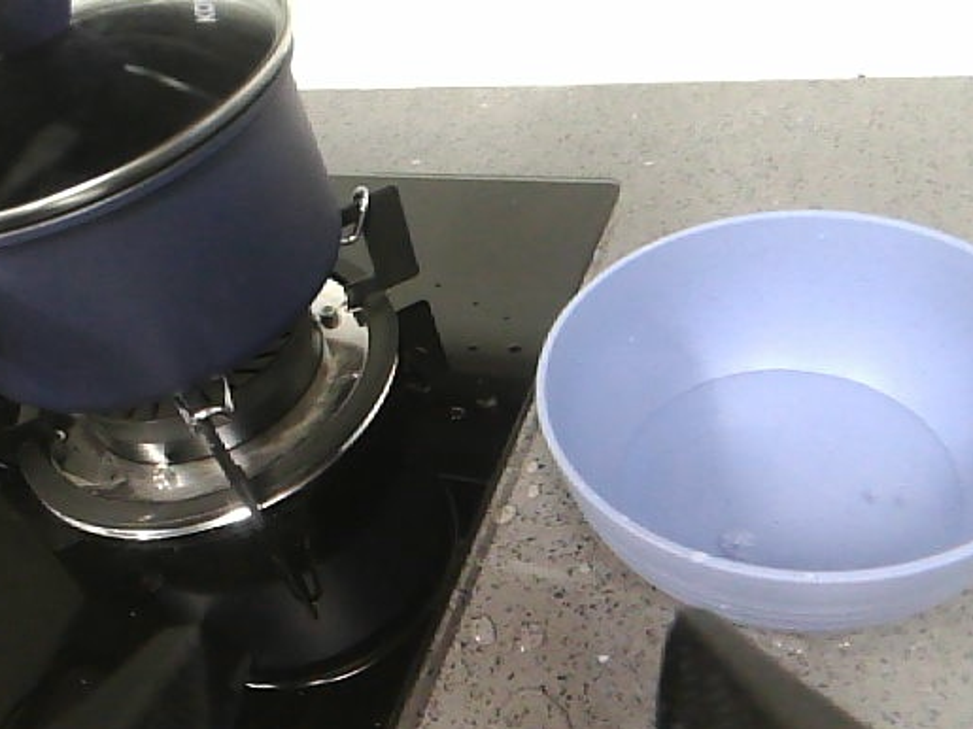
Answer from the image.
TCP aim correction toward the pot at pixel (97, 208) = left: 9.8cm, up: 3.7cm
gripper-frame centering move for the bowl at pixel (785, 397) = right: 12.7cm, down: 3.4cm
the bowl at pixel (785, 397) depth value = 33.4cm
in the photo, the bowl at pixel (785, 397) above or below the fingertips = above
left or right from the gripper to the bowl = right
